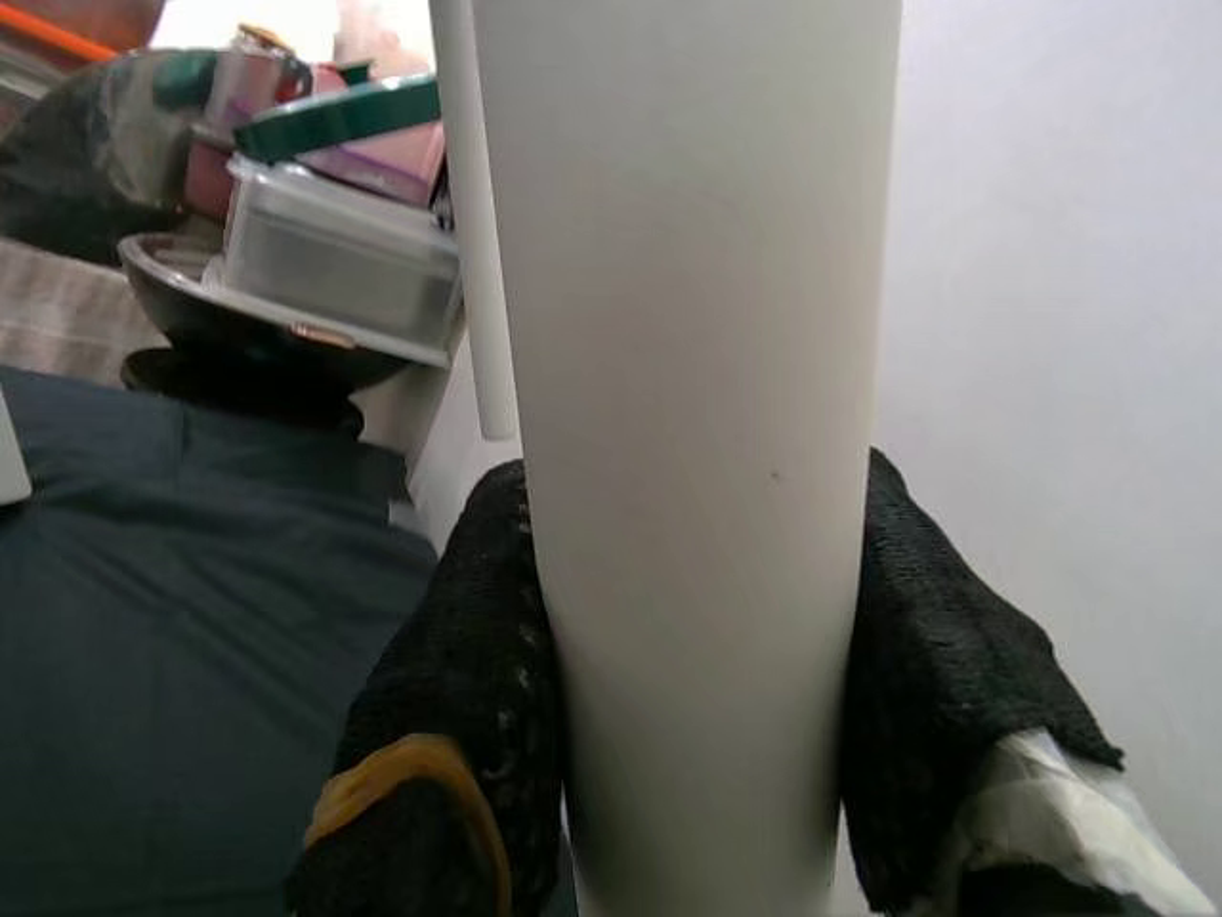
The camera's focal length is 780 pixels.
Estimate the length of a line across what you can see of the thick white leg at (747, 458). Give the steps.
Physical span ≈ 2.7 cm
Opposite edges: (526, 458), (867, 458)
Span in pixels = 867 − 526 = 341 px
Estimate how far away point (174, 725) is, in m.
0.346
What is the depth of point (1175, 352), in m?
0.254
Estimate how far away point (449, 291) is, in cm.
81.2
